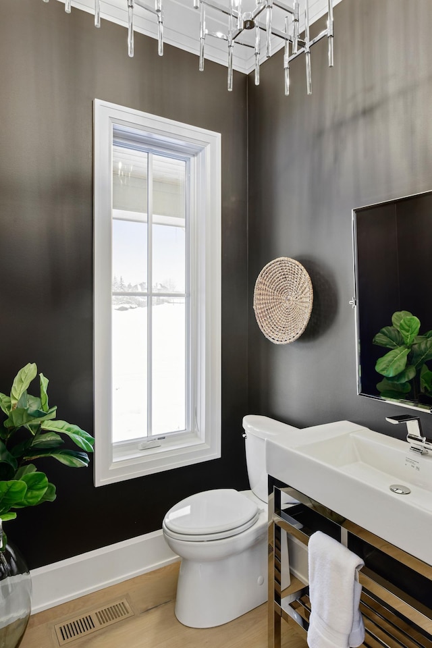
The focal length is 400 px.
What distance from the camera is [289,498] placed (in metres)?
1.64

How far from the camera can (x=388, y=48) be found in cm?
160

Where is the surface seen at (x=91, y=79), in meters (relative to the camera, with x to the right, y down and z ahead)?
(-0.58, -1.13, 1.87)

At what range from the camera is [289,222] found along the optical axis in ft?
6.93

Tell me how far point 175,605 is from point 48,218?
1824mm

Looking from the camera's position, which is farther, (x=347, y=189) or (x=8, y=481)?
(x=347, y=189)

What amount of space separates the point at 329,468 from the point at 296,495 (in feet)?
0.75

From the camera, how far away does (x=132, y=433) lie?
2.13 meters

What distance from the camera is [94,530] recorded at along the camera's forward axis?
193 centimetres

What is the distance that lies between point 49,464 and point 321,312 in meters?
1.43

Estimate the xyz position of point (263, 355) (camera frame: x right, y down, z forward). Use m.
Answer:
(0.27, 0.18, 2.30)

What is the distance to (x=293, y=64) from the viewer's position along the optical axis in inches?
80.7

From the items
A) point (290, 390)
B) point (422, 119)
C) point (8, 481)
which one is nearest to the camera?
point (8, 481)

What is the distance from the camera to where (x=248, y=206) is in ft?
7.87

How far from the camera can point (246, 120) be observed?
2.38 m

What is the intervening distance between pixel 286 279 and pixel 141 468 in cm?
120

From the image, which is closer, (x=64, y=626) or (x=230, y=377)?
(x=64, y=626)

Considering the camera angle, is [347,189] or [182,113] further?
[182,113]

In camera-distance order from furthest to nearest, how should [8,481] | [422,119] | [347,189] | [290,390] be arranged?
1. [290,390]
2. [347,189]
3. [422,119]
4. [8,481]

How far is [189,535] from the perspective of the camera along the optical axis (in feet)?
5.32

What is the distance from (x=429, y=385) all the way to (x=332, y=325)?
56cm

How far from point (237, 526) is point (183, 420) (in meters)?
0.75

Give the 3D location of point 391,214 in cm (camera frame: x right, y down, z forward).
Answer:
(66, -41, 151)
